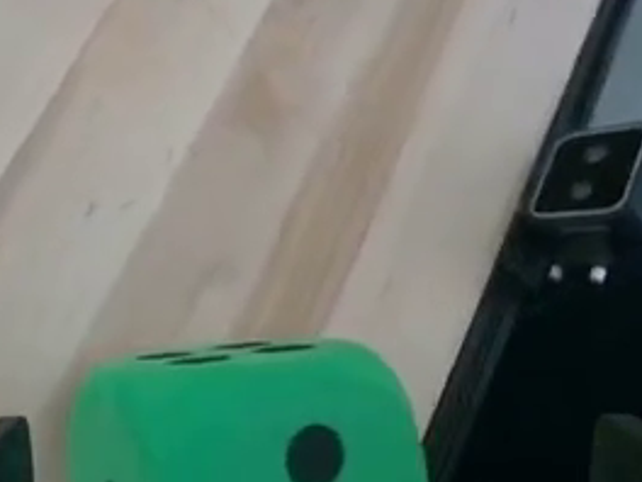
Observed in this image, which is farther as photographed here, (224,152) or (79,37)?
(224,152)

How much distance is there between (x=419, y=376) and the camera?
1.045 feet

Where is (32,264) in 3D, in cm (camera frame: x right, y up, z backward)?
(-8.8, -0.7, -23.4)

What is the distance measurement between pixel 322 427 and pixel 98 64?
0.139 m

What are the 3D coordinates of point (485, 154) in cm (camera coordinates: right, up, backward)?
(6.9, 3.6, -35.0)

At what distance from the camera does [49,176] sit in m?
0.240

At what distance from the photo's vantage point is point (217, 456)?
0.589ft

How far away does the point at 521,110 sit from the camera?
1.199 ft

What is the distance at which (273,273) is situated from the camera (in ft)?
0.931

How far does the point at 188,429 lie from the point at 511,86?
0.242 metres

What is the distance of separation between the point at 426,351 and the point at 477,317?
0.103ft

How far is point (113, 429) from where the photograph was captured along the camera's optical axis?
0.628ft

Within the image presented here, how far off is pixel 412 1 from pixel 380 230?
9.6cm

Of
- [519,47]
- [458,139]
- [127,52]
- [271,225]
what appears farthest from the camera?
[519,47]

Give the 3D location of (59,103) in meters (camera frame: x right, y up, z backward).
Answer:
(-0.082, 0.043, -0.244)

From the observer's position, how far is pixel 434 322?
0.325m

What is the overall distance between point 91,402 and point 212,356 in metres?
0.036

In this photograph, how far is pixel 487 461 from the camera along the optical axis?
0.365 metres

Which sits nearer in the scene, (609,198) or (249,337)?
(249,337)

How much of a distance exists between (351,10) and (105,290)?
0.147 meters

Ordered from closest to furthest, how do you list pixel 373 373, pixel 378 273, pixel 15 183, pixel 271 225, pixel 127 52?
pixel 373 373, pixel 15 183, pixel 127 52, pixel 271 225, pixel 378 273

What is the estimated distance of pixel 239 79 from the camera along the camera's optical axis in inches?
11.13
